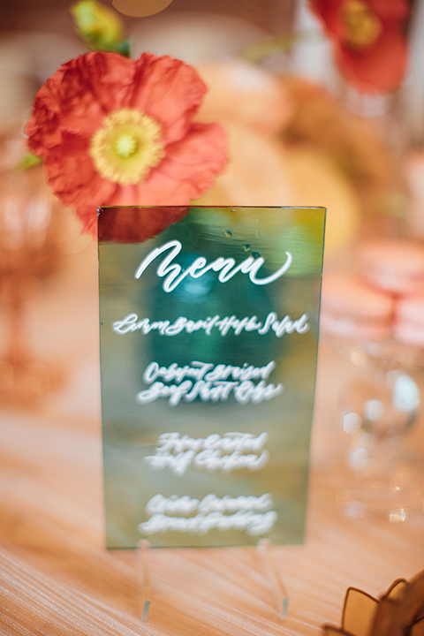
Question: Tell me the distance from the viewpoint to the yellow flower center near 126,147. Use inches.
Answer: About 14.3in

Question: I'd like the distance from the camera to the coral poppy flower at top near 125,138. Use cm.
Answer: About 36.4cm

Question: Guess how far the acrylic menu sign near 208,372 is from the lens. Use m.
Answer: About 0.396m

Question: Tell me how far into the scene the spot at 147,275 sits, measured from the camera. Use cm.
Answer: About 37.6cm

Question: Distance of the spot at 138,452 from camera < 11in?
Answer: Nope

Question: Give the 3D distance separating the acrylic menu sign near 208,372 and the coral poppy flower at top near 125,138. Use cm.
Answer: About 12.9cm

